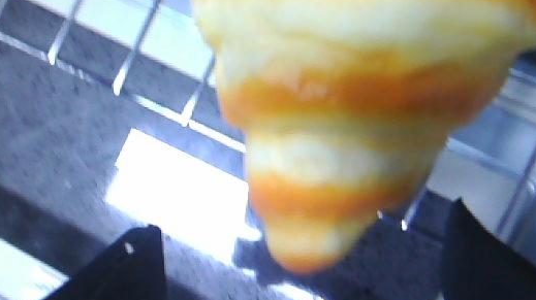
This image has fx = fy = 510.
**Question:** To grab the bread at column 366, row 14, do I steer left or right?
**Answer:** right

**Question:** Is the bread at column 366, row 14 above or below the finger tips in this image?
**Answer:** above

